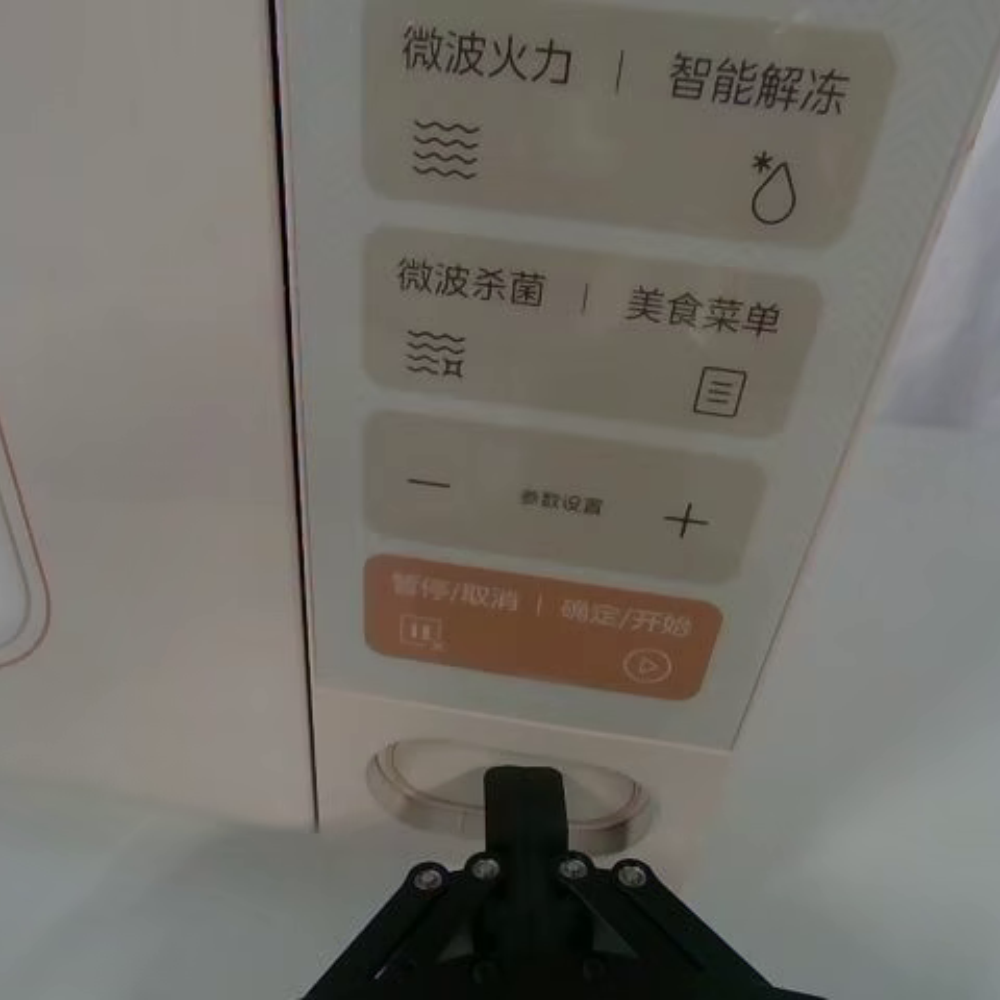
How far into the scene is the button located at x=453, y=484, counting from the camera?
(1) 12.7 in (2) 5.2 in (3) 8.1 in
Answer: (2)
